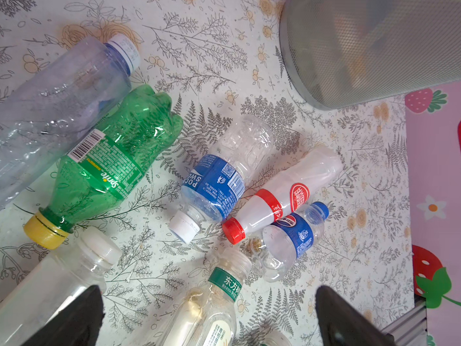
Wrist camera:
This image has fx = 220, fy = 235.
the yellow cap near (42, 231) aperture needed: 18 mm
more distant: the white cap near (184, 227) or the green Sprite bottle near (110, 160): the white cap
the green Sprite bottle near (110, 160) / the yellow cap near (42, 231) distance: 72 mm
